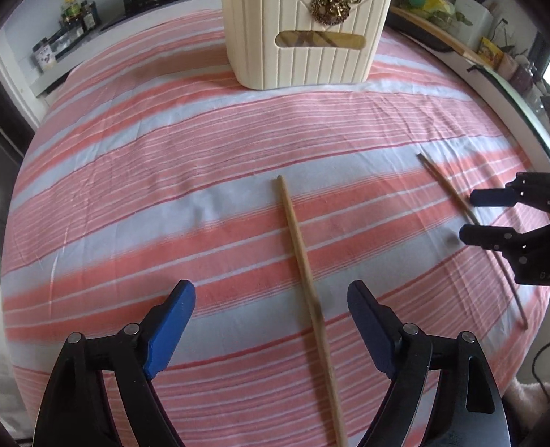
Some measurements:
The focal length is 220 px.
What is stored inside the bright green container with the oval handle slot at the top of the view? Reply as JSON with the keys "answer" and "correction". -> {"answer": null, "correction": "The container with the oval handle slot is cream-coloured, not bright green, and its contents can't be seen."}
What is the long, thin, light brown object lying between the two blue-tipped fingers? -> It is a thin stick that looks like a wooden chopstick.
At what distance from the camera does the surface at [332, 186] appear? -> About 6.0 in
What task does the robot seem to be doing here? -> Picking up thin sticks
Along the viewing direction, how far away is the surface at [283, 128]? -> About 6.8 in
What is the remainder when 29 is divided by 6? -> Five
